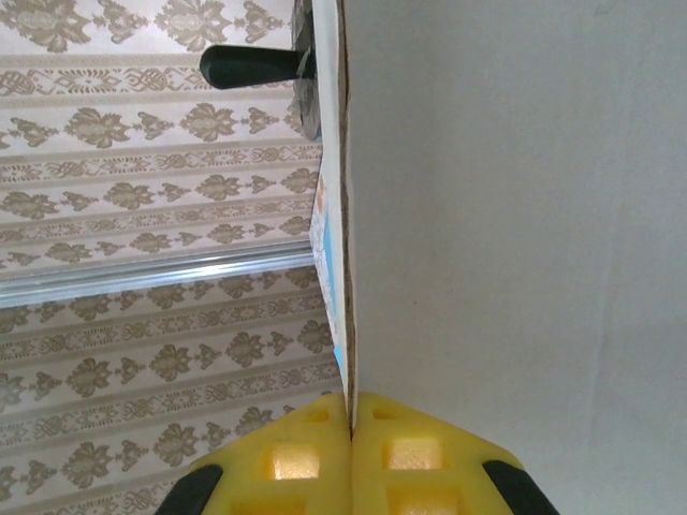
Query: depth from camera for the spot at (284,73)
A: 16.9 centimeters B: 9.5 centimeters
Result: A
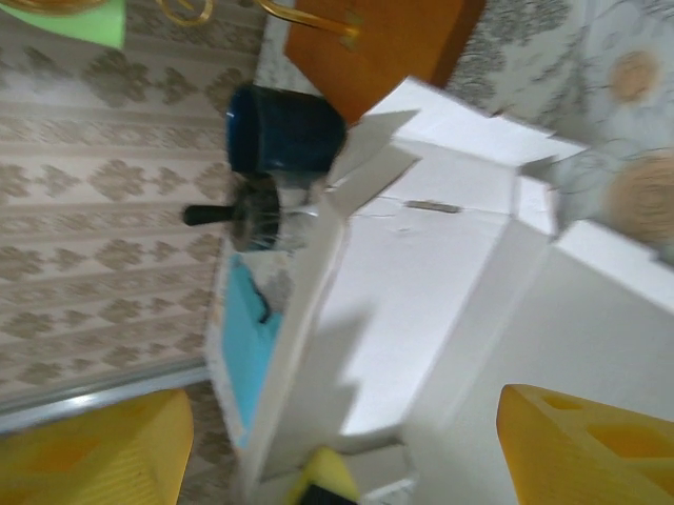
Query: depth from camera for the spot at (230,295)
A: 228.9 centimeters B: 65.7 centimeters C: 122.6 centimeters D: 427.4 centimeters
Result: B
